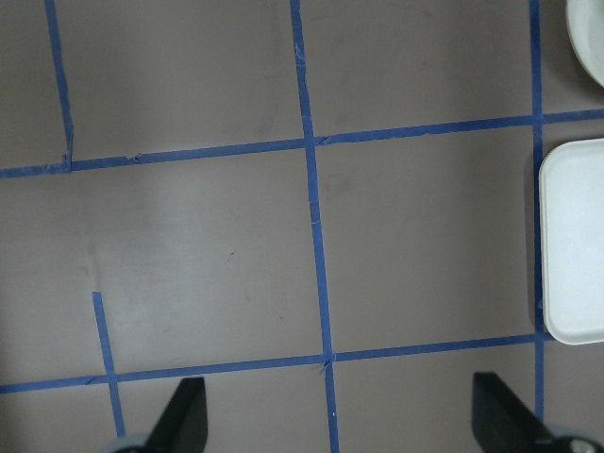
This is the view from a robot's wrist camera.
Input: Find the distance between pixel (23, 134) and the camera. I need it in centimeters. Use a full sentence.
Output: Pixel (23, 134) has a depth from the camera of 45.4 centimetres.
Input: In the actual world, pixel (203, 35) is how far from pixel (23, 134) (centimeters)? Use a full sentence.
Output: The straight-line distance between pixel (203, 35) and pixel (23, 134) is 21.4 centimetres.
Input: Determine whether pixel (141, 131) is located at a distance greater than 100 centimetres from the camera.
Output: no
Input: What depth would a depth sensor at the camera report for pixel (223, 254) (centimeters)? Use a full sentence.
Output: Pixel (223, 254) has a depth from the camera of 47.5 centimetres.
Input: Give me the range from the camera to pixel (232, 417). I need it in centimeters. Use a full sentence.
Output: Seen from the camera, pixel (232, 417) lies at a depth of 50.6 centimetres.
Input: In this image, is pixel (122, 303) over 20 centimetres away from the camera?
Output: yes
